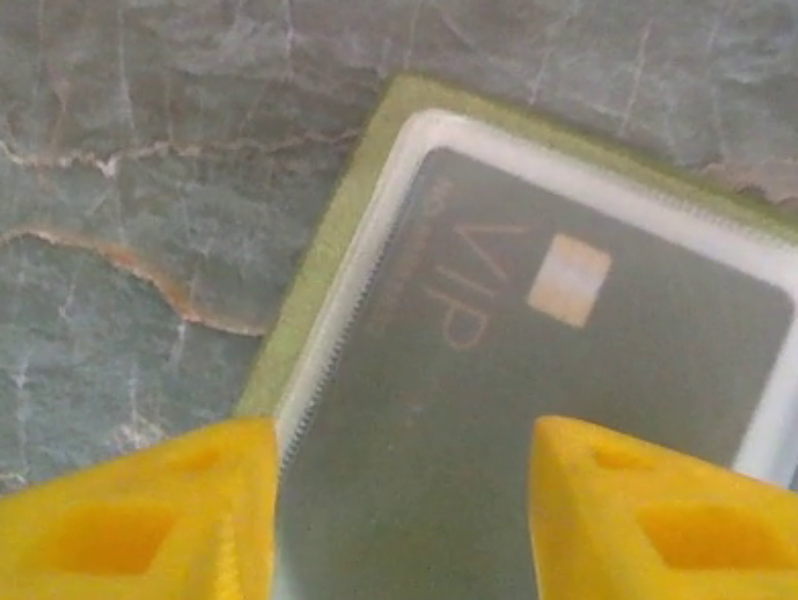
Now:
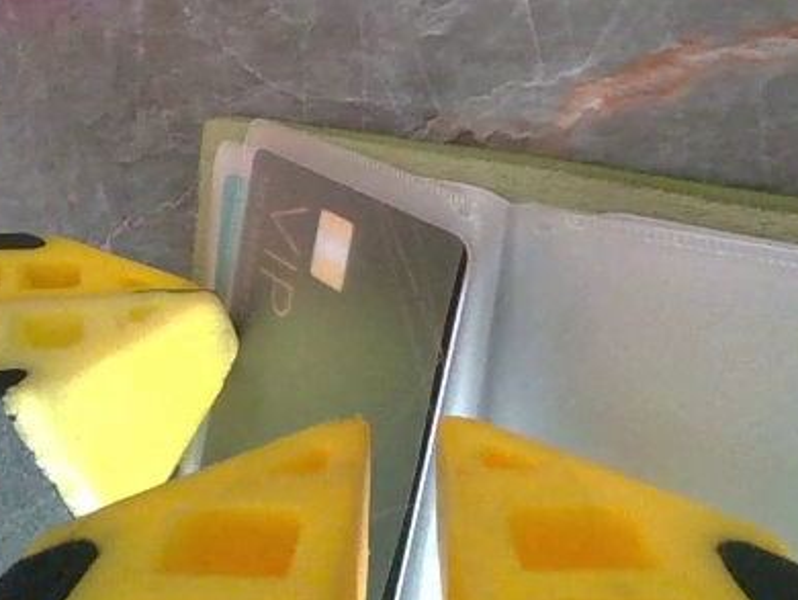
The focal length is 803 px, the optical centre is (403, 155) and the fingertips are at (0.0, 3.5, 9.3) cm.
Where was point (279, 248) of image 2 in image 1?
[465, 267]
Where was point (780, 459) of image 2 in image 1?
out of view
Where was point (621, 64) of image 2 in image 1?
out of view
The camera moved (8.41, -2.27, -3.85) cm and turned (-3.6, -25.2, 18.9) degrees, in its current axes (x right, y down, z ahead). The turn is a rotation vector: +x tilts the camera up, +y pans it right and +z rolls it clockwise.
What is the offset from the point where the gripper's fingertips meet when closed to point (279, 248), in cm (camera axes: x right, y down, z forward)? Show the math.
Match in image 1: (465, 267)
Lens distortion: small
With the camera's turn undone = (465, 267) rotated by (3.6, 25.2, -18.9) degrees = (882, 135)
Shift in x = 882 - 279 = 603 px
Pixels from centre = 882 - 403 = 479 px
Depth = (focal length * move right - pixels from centre * move ahead) / shift = (803 * 8.41 - 479 * (-3.85)) / 603 = (6753.23 - (-1844.15)) / 603 = 8597.38 / 603 = 14.3 cm
Right of the camera = (x - centre x) * depth / focal length = (279 - 403) * 14.3 / 803 = -2.2 cm
Down from the camera = (y - centre y) * depth / focal length = (248 - 155) * 14.3 / 803 = 1.7 cm
From the fingertips = (right, down, depth) - fingertips = (-2.2, 1.7, 14.3) - (0.0, 3.5, 9.3) = (-2.2, -1.8, 5.0) cm
If I closed now, would that point be between the fingertips? no
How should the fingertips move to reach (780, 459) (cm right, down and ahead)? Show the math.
Match in image 1: out of view, so can't triangulate
Estimated depth: about 9.1 cm
Right of the camera = (x - centre x) * depth / focal length = (780 - 403) * 9.1 / 803 = 4.3 cm
Down from the camera = (y - centre y) * depth / focal length = (459 - 155) * 9.1 / 803 = 3.4 cm
From the fingertips = (right, down, depth) - fingertips = (4.3, 3.4, 9.1) - (0.0, 3.5, 9.3) = (4.3, -0.1, -0.2) cm
If I closed now, would that point be between the fingertips? maybe
